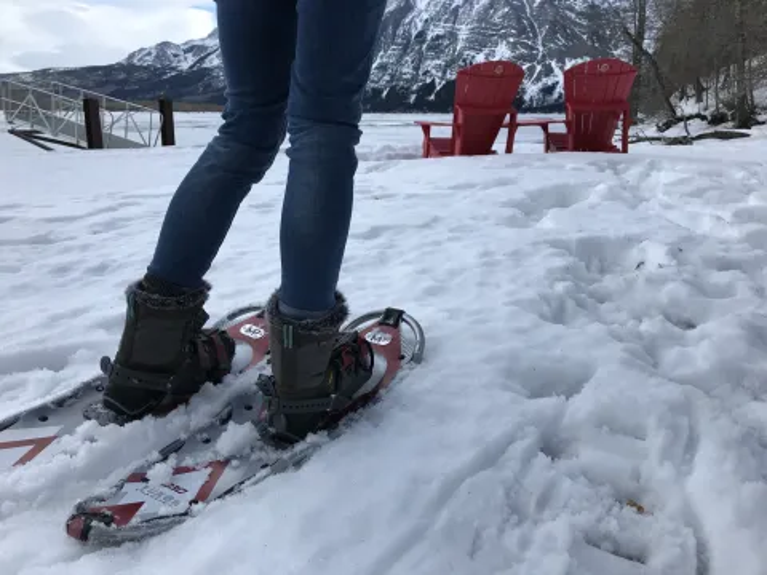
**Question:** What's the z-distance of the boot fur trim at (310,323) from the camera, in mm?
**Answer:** Around 1225 mm.

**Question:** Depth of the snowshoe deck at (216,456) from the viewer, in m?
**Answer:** Around 1.263 m.

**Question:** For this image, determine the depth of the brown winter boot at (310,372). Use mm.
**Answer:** Around 1244 mm.

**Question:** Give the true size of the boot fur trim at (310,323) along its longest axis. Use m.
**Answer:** Around 0.126 m.

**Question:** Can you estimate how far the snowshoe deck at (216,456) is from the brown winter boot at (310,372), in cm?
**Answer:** Around 20.4 cm.

